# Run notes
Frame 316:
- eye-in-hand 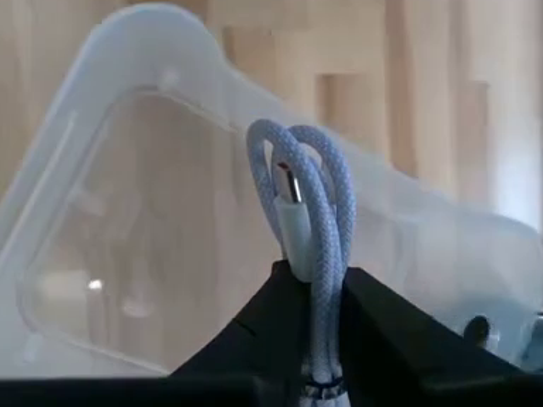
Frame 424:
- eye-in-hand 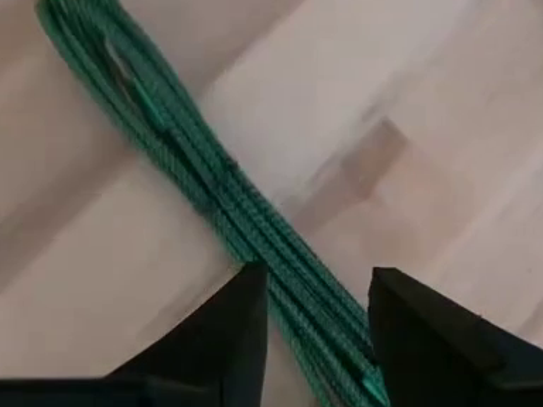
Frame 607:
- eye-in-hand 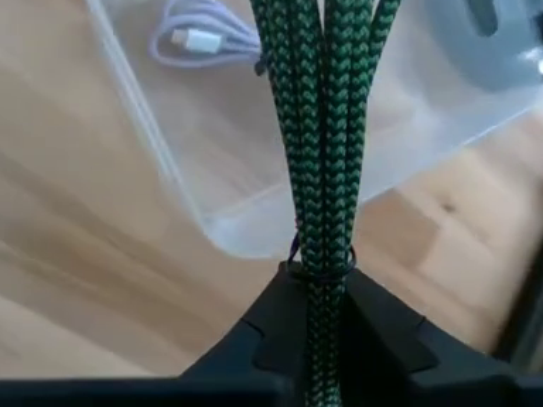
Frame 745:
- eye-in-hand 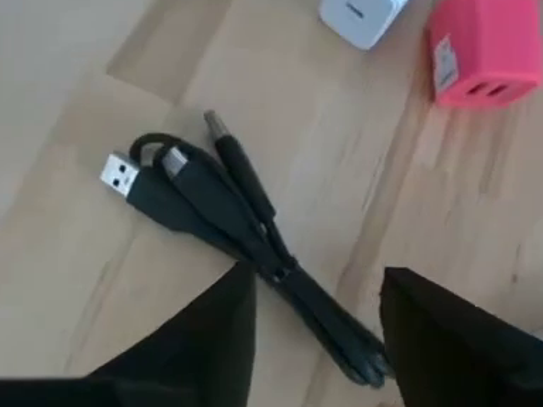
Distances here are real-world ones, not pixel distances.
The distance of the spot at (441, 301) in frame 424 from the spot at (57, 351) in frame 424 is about 10.4 centimetres.
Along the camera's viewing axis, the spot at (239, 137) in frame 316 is 22.1 centimetres out.
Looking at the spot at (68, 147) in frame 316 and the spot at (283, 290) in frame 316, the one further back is the spot at (68, 147) in frame 316.
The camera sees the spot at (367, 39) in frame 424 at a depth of 14.6 centimetres.
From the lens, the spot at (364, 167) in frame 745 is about 17.8 centimetres away.
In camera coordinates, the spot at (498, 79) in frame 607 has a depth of 33.6 centimetres.
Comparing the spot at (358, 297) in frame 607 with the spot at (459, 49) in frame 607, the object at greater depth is the spot at (459, 49) in frame 607.
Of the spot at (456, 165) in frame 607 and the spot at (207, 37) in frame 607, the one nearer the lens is the spot at (207, 37) in frame 607.
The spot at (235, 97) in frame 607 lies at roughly 25.9 centimetres from the camera.
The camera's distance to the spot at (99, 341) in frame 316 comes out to 20.8 centimetres.
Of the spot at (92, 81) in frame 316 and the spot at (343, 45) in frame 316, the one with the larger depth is the spot at (343, 45) in frame 316.
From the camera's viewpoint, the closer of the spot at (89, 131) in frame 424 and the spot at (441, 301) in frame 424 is the spot at (441, 301) in frame 424.
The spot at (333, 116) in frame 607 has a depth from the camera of 7.8 centimetres.
